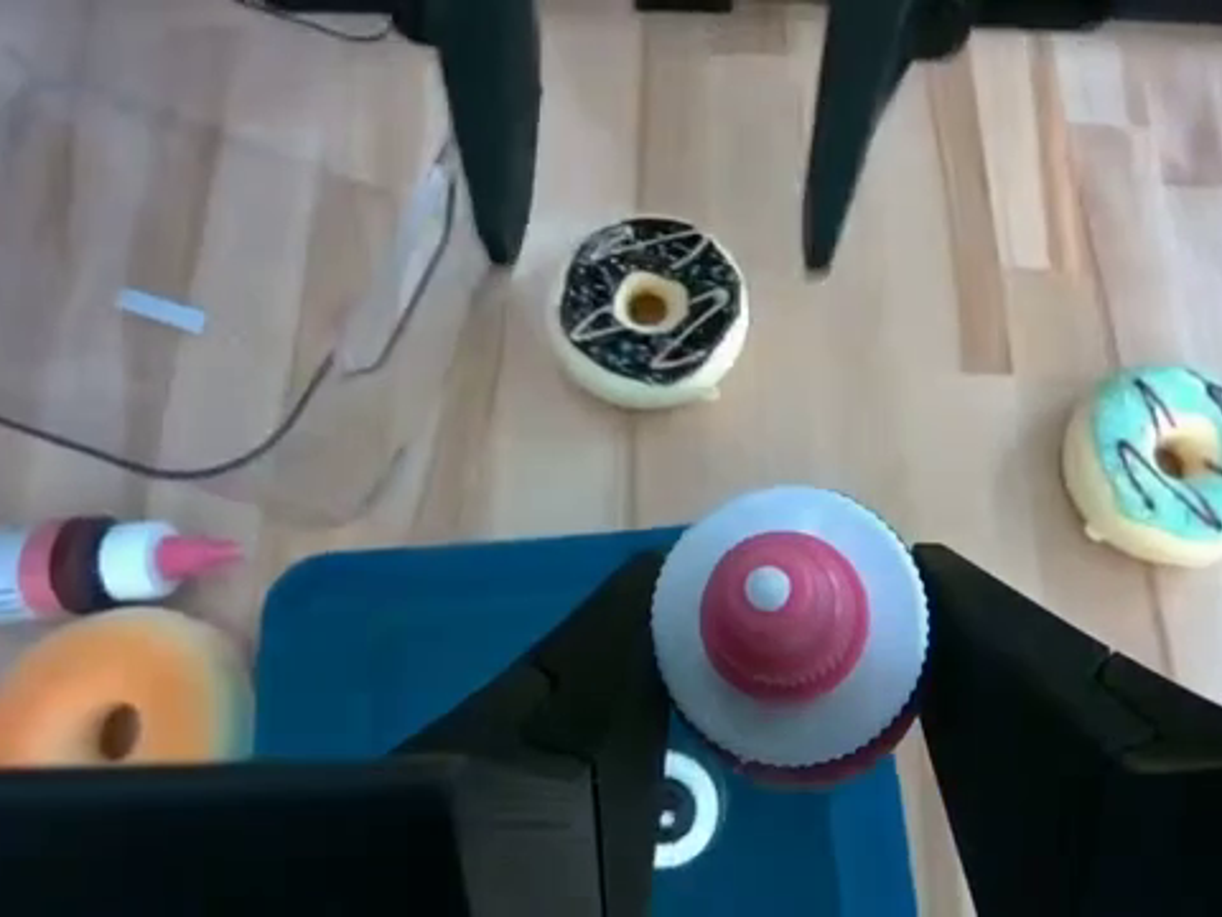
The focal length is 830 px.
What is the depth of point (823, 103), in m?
0.124
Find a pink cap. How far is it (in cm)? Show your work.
Location: (780, 602)
Opposite edges: (784, 533), (784, 699)
Apparent size = 699 − 533 = 166 px
Physical size ≈ 1.5 cm
Depth = focal length × physical size / apparent size = 830 × 1.5 / 166 = 7.5 cm
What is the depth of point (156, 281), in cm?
34.4
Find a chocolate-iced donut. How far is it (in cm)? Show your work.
Location: (650, 314)
Opposite edges: (553, 312), (747, 312)
Apparent size = 747 − 553 = 194 px
Physical size ≈ 7.6 cm
Depth = focal length × physical size / apparent size = 830 × 7.6 / 194 = 32.5 cm
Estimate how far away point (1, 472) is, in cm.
31.5
